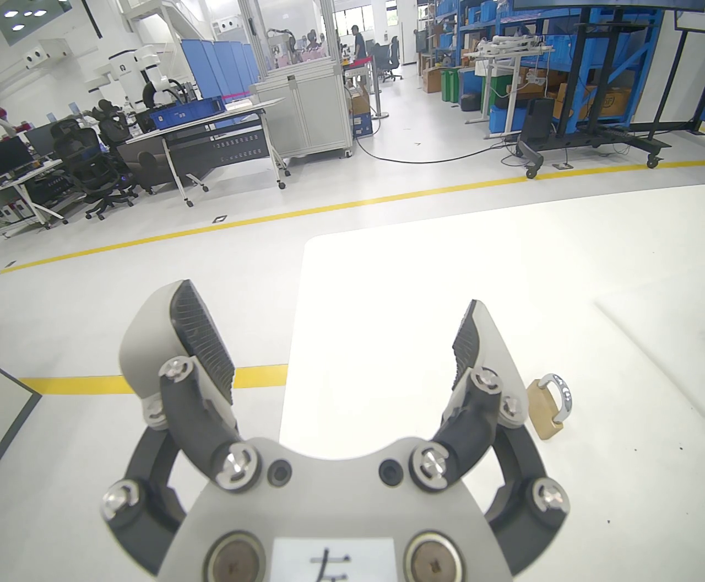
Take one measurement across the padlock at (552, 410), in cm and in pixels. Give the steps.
Physical span ≈ 4.4 cm
Opposite edges: (539, 379), (560, 429)
Span in pixels = √((560 - 539)² + (429 - 379)²) = 54 px
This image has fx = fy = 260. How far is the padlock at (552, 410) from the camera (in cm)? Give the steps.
Depth = focal length · physical span / span in pixels = 260 · 4.4 / 54 = 21.2 cm
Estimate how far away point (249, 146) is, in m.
2.683
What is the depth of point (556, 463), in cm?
21.7
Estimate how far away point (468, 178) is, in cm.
213.4
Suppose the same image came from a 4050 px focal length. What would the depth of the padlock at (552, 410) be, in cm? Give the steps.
Depth = focal length · physical span / span in pixels = 4050 · 4.4 / 54 = 330.0 cm
